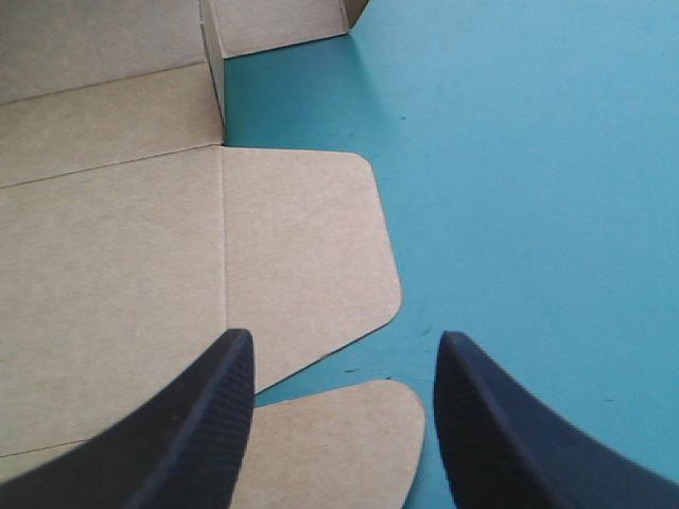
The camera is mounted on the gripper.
Input: What distance separates the point at [32, 375] from the camera? [m] Roughly is fine. Reply in plain English.
Output: Roughly 0.28 meters from the viewpoint.
Input: how much further is the point at [459, 229] than the point at [375, 484] from the cam
[m] Roughly is fine. Reply in plain English.
Output: Something like 0.06 meters.
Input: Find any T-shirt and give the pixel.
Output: This photo doesn't show any T-shirt.
Input: If I'm looking through this camera, how far away is the flat lid panel at pixel [105, 244]? [m] Roughly is fine. Reply in plain English.
Output: Depth: 0.33 meters.
